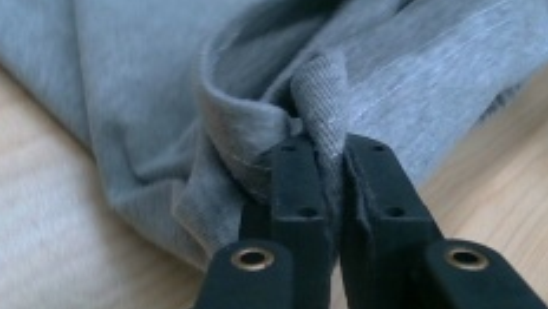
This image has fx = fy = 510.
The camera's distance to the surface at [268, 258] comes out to 69 mm.
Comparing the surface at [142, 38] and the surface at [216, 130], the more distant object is the surface at [142, 38].
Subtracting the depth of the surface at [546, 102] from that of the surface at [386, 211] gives -194 mm.
